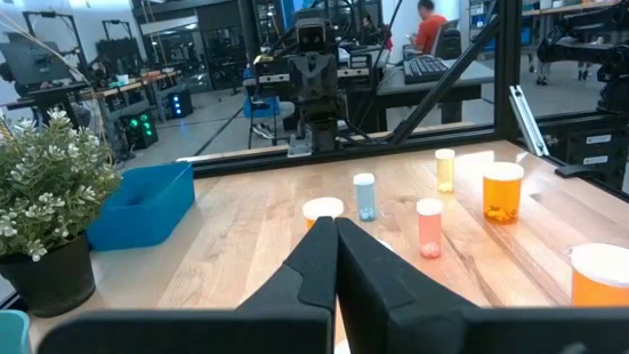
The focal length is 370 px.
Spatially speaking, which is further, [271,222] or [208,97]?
[208,97]

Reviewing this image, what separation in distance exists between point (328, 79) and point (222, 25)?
374.8 centimetres

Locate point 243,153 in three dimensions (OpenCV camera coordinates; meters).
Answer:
(-0.165, -0.054, 0.853)

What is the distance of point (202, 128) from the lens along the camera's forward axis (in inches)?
144.79

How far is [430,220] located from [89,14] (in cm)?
400.4

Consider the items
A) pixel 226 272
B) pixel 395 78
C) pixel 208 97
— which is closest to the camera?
pixel 226 272

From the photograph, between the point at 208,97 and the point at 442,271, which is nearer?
the point at 442,271

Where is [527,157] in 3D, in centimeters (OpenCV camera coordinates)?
(36.9, -3.5, 64.9)

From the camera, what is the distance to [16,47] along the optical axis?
3.02 meters

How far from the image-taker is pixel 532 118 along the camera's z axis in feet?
2.25

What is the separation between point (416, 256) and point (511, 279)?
0.314 ft

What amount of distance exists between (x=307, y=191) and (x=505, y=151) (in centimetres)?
37.3

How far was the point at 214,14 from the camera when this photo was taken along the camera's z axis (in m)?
3.81

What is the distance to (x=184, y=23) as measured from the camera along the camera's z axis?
148.05 inches

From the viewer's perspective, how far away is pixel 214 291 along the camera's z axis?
0.40 metres

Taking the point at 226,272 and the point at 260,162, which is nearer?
the point at 226,272

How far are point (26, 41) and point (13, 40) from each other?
0.310 ft

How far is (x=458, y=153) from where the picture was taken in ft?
2.32

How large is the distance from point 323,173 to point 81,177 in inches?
17.08

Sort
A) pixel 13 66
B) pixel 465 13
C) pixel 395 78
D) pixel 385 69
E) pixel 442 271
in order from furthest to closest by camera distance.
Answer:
pixel 465 13 → pixel 13 66 → pixel 385 69 → pixel 395 78 → pixel 442 271

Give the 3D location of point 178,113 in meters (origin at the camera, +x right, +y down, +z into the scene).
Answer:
(-1.486, -0.693, 3.976)

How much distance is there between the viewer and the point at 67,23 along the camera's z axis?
3.23 m

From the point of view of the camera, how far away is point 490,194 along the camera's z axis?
45.5 centimetres
